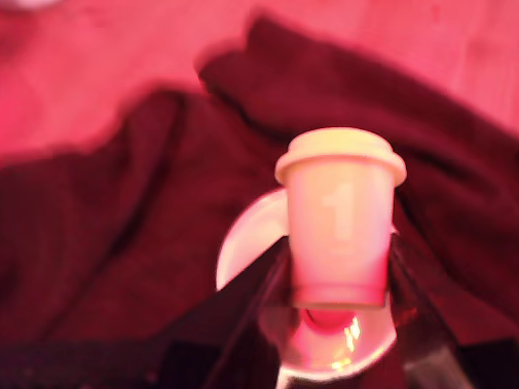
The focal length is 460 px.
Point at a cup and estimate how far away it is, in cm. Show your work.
Pixel: (339, 173)
Endpoints: (340, 128), (340, 309)
Size in pixels = 309 - 128 = 181 px
Real size ≈ 4.7 cm
Depth = focal length · real size / size in pixels = 460 · 4.7 / 181 = 11.9 cm
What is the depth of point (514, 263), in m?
0.273
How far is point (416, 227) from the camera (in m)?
0.293
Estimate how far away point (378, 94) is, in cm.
33.7
